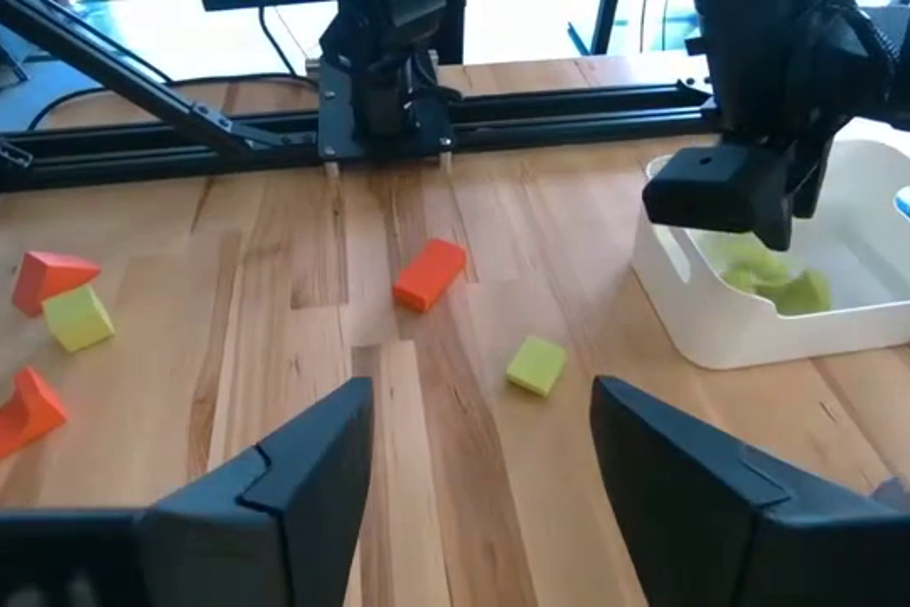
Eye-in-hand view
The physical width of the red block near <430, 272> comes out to 0.036 m.
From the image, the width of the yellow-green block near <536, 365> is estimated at 0.031 m.
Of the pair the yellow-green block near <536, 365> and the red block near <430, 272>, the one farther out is the red block.
